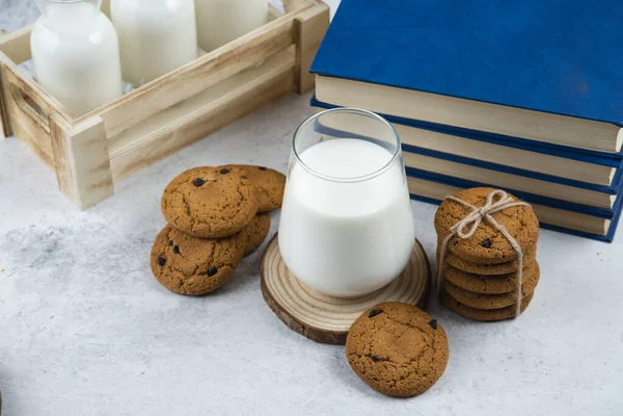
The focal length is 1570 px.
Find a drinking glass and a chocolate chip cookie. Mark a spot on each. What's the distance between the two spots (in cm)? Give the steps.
Drinking glass: at (347, 204), depth ≈ 91.8 cm
Chocolate chip cookie: at (486, 231), depth ≈ 93.8 cm
Offset in the image plane ≈ 8.5 cm
Depth offset = 93.8 - 91.8 = 2.0 cm
Straight-line distance = sqrt(offset in the image plane^2 + depth offset^2) = sqrt(8.5^2 + 2.0^2) = 8.7 cm
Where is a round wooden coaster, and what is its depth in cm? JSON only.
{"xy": [328, 308], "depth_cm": 97.1}
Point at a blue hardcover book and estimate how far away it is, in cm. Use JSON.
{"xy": [522, 195], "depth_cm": 103.7}
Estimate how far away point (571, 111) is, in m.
0.975
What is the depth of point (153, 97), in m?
1.046
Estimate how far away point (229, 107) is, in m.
1.112
